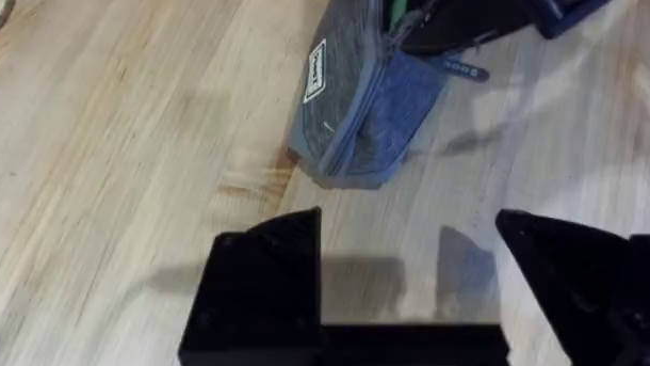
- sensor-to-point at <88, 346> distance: 24.2 centimeters.
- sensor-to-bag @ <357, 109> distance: 20.5 centimeters.
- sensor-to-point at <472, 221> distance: 28.7 centimeters.
